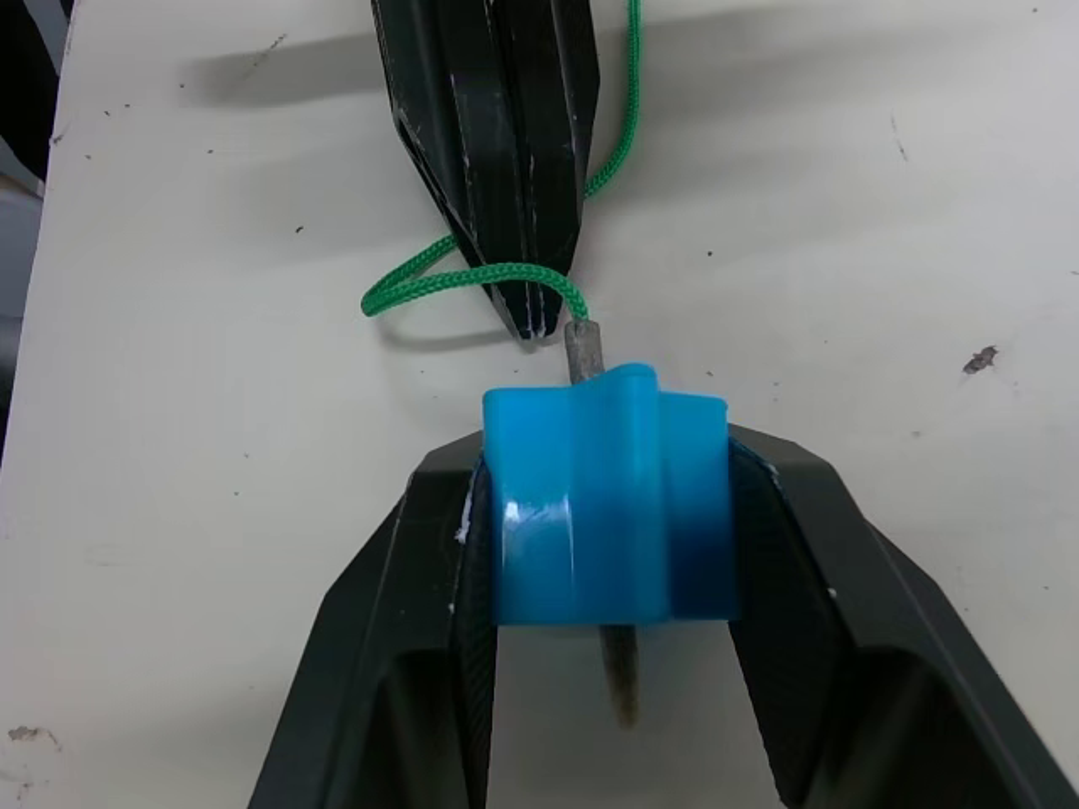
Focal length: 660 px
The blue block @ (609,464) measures 2.9 centimeters across.
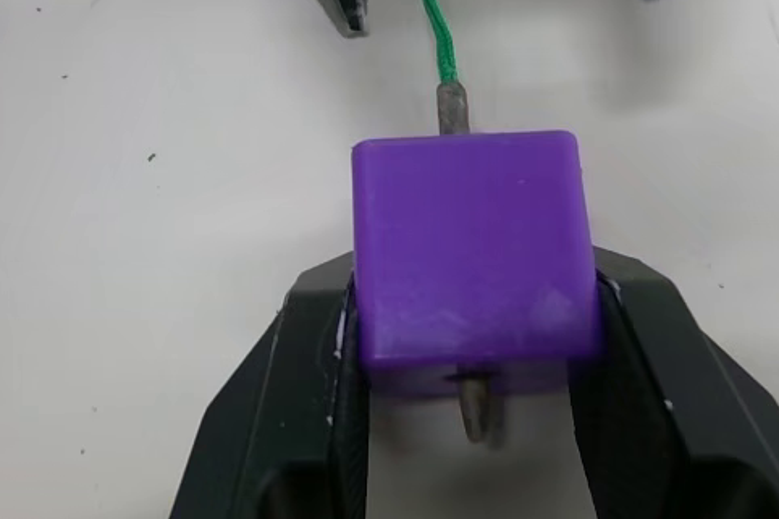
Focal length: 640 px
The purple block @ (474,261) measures 2.8 centimeters across.
